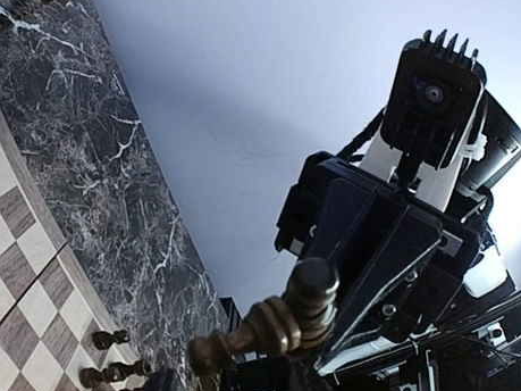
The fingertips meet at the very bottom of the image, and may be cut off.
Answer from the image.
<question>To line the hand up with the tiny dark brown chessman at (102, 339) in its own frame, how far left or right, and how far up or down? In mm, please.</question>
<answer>Move the gripper 97mm to the left and 135mm down.</answer>
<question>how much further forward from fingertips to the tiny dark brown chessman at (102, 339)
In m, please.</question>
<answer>Roughly 0.135m ahead of the tips.</answer>
